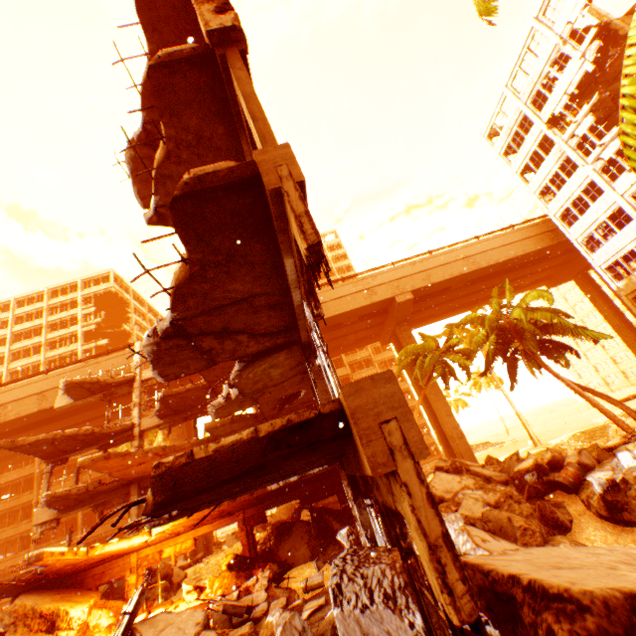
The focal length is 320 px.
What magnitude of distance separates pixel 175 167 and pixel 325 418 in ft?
19.6

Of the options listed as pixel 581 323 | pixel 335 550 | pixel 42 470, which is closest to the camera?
pixel 335 550

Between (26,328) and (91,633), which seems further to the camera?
(26,328)

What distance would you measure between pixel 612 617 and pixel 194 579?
2263 cm

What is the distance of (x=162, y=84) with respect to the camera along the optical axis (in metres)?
5.05

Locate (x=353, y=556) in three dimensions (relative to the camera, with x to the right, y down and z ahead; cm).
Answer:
(58, 393, 525)

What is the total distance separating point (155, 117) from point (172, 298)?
5.98 m

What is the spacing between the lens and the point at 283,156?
376 cm

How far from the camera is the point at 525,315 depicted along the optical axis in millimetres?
20859

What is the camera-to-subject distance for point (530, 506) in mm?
10234

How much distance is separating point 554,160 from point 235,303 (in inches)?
1324

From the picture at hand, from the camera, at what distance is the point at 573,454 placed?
11.6 metres

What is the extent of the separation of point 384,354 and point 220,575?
46.5 metres

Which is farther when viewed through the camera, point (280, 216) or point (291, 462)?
point (280, 216)

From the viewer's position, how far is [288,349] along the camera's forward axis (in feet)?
27.2

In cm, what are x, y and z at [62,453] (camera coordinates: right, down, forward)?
(-1408, 746, 1750)

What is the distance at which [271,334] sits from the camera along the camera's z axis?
24.1 feet

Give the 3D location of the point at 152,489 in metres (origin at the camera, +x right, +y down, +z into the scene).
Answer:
(-1.35, 1.40, 2.59)

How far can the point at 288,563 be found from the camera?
11.7 m

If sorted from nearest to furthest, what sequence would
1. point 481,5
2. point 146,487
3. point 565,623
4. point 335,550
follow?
point 565,623
point 481,5
point 335,550
point 146,487

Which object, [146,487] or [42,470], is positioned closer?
[146,487]

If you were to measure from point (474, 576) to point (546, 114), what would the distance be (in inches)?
1401

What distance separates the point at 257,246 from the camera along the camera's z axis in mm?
4707
